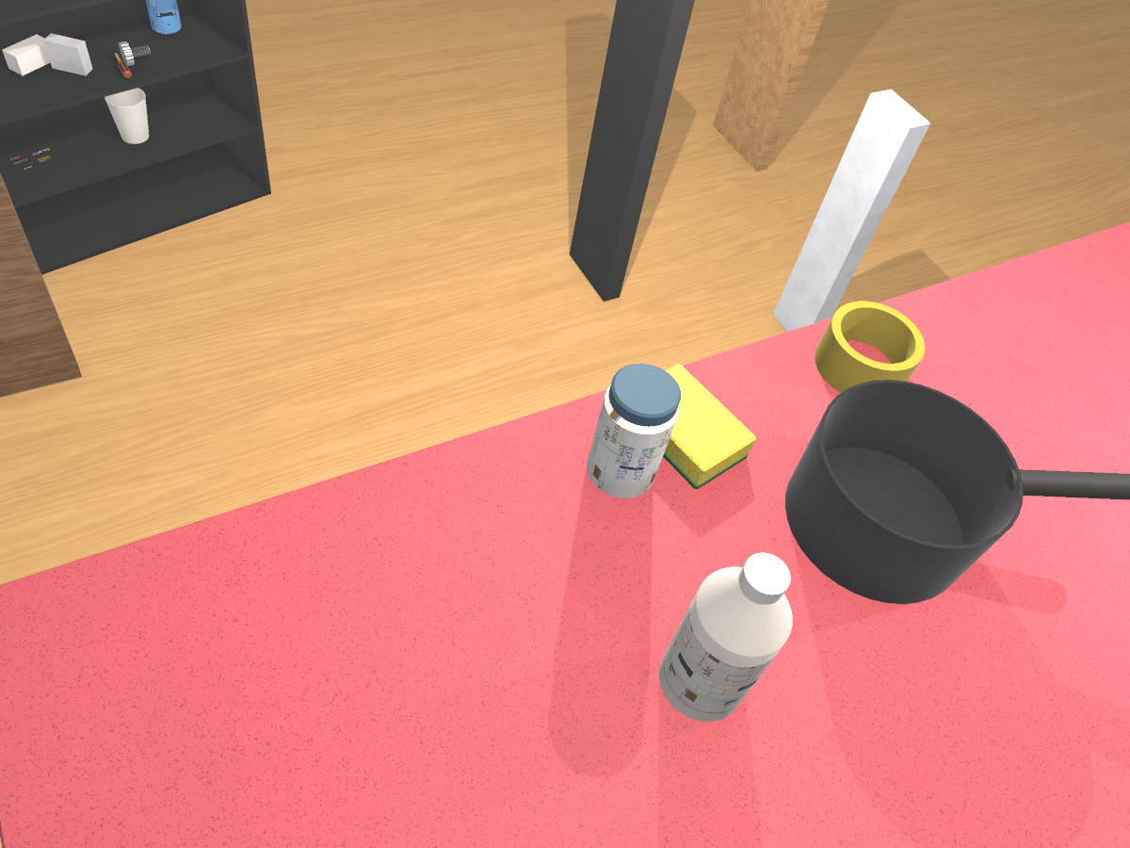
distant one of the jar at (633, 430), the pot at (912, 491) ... the pot
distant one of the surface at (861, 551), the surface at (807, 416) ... the surface at (807, 416)
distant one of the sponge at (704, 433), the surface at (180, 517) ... the surface at (180, 517)
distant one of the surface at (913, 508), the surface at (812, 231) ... the surface at (812, 231)
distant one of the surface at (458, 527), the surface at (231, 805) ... the surface at (458, 527)
